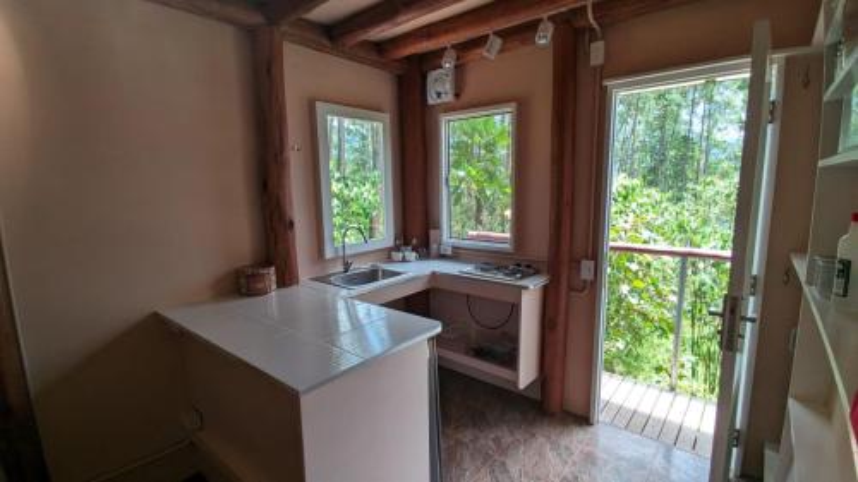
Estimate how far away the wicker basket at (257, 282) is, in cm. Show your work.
Edge pixels: (237, 280), (276, 280)
Actual size: about 22.4 cm
Size in the image = 276 - 237 = 39 px
Focal length: about 390 px
Depth = focal length * actual size / size in the image = 390 * 22.4 / 39 = 224.0 cm
